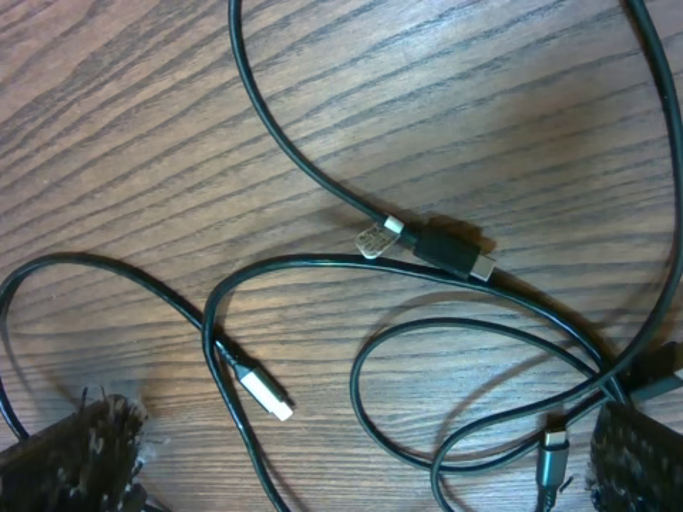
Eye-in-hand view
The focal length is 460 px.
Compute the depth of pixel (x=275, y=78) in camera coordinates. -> It's 6.3 in away.
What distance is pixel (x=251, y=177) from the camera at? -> Roughly 7.0 in.
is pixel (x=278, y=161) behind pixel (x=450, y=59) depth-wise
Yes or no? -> yes
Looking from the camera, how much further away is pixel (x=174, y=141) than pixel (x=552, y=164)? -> by 1.6 in
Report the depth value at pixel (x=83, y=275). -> The depth is 8.9 in.
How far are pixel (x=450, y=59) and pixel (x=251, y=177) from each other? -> 3.3 in
